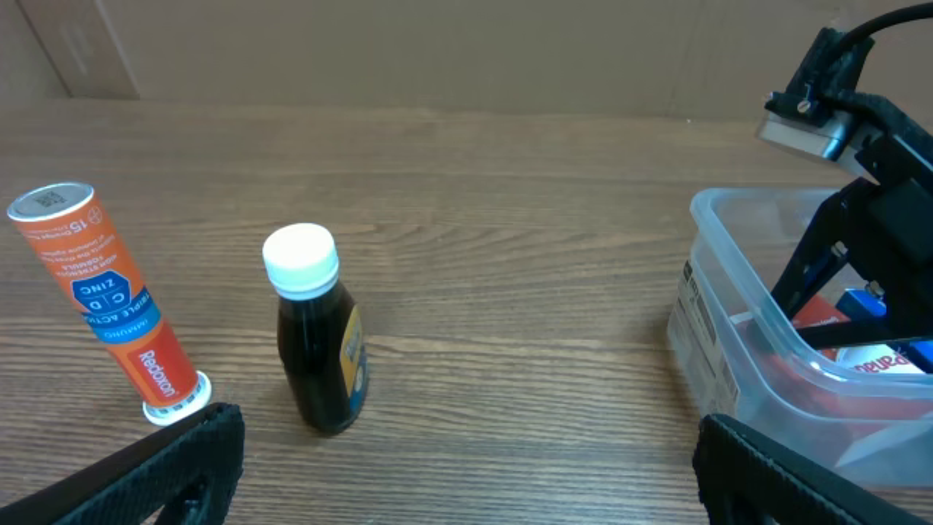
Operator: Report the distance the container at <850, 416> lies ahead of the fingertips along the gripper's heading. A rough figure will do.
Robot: 0.07 m
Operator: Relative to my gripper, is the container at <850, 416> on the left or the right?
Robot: right
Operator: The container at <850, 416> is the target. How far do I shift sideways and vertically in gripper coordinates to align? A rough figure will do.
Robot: right by 0.15 m; down by 0.06 m
